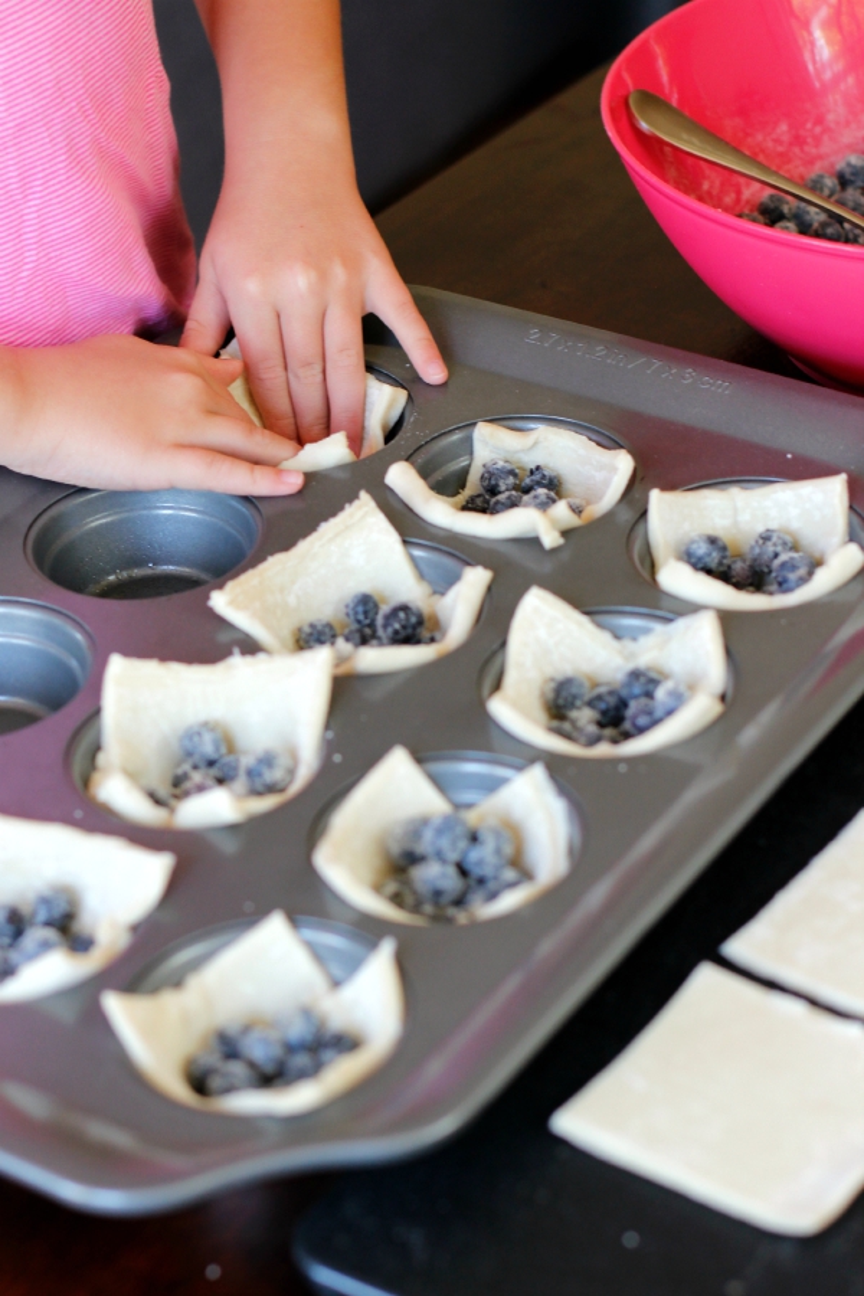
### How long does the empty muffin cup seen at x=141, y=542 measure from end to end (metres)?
0.075 metres

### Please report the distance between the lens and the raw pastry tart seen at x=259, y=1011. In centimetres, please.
54.5 centimetres

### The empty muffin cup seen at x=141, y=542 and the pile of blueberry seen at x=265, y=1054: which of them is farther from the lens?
the empty muffin cup

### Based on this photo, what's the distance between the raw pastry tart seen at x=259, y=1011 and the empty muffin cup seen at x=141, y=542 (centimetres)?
21.9 centimetres

